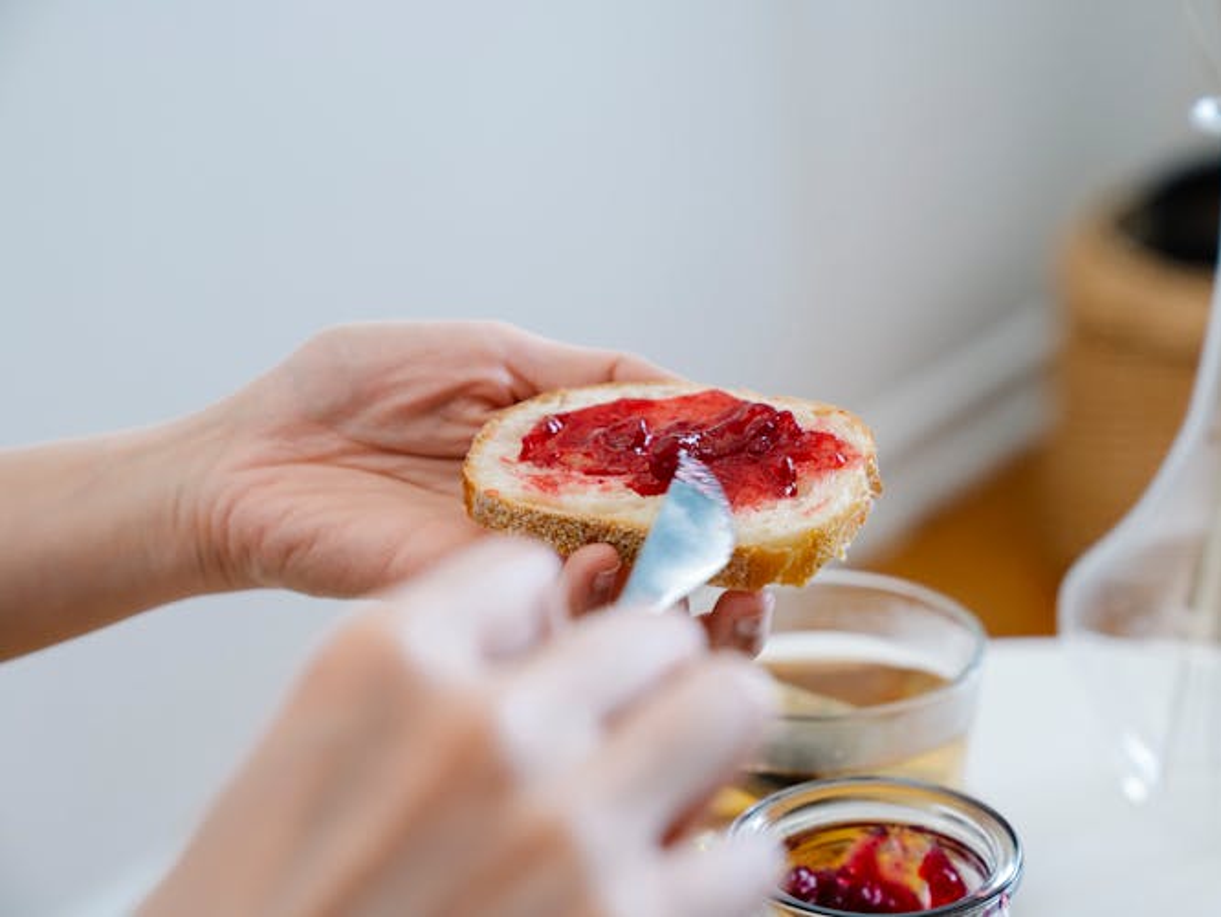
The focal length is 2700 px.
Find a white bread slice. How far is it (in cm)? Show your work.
Position in the image: (631, 514)
Edge pixels: (462, 474), (866, 510)
Span in the image = √((866 − 462)² + (510 − 474)²) = 406 px
Real span ≈ 11.0 cm
Distance from the camera = focal length × real span ÷ span in the image = 2700 × 11.0 ÷ 406 = 73.2 cm
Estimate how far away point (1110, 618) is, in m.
0.83
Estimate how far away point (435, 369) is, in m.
0.81
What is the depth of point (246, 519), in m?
0.79
